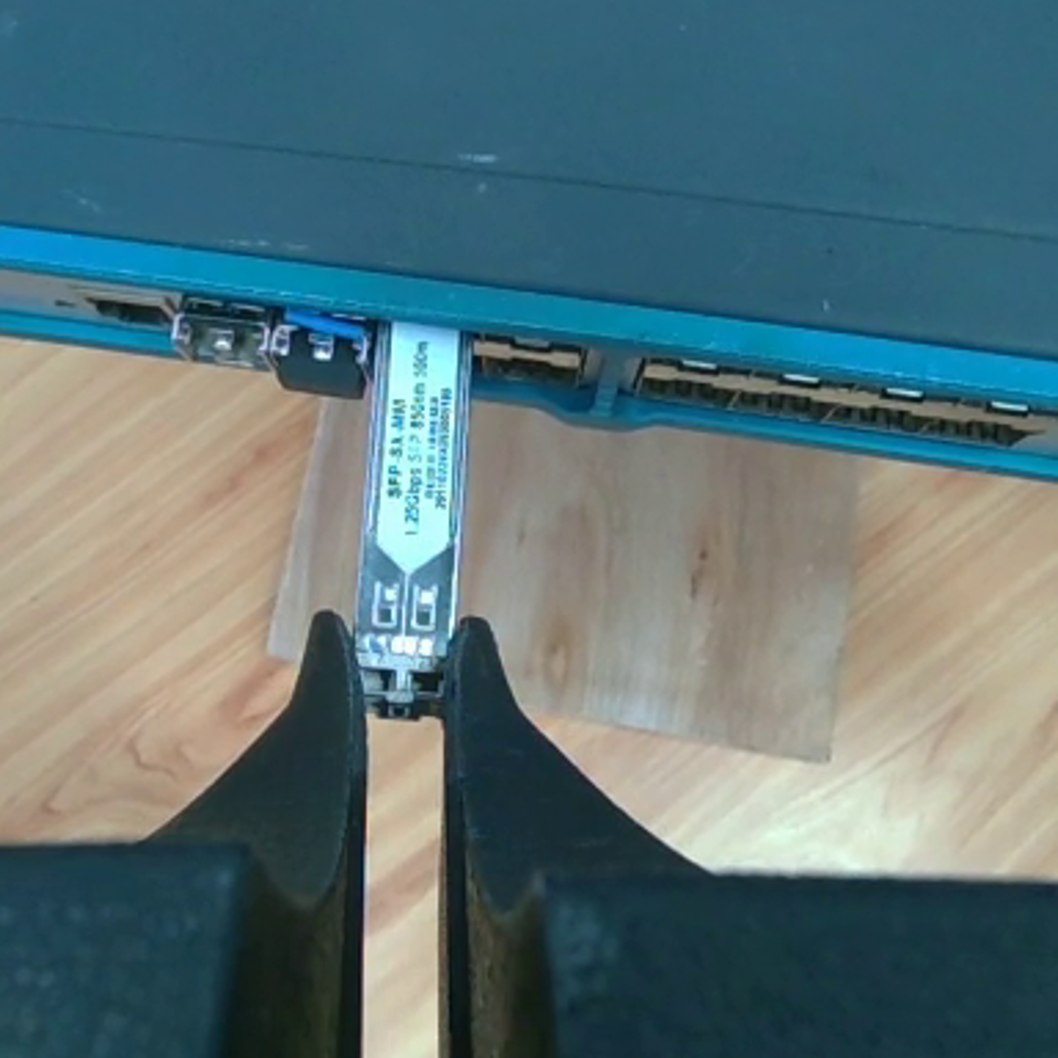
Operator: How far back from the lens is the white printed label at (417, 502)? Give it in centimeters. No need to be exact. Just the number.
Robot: 14
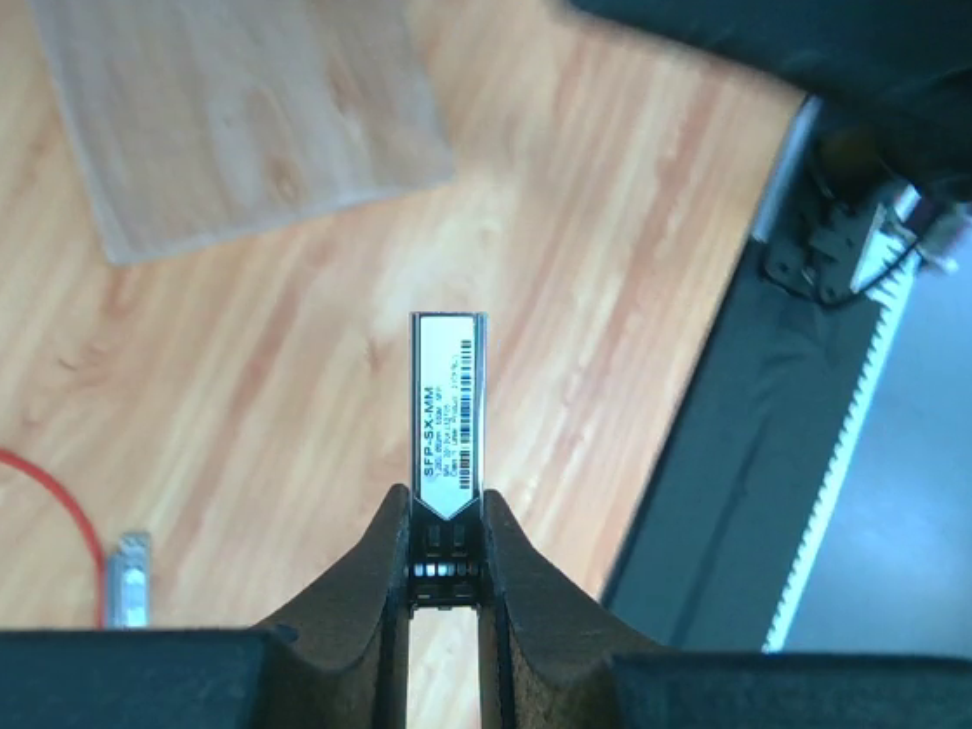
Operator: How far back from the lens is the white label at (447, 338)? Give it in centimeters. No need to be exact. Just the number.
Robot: 11
